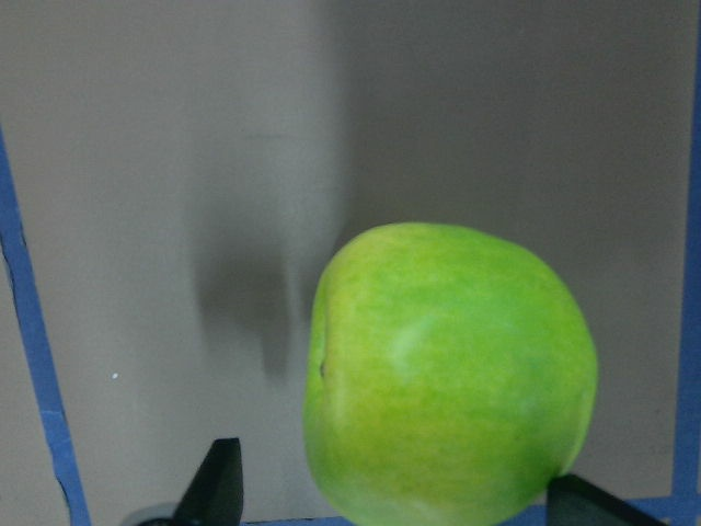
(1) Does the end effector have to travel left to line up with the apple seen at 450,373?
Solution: No
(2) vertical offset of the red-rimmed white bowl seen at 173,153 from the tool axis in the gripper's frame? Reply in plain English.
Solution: I can't see the red-rimmed white bowl here.
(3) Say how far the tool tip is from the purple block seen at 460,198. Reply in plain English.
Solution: I can't find the purple block in this picture.
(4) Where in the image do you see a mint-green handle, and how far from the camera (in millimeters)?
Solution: I don't see a mint-green handle.
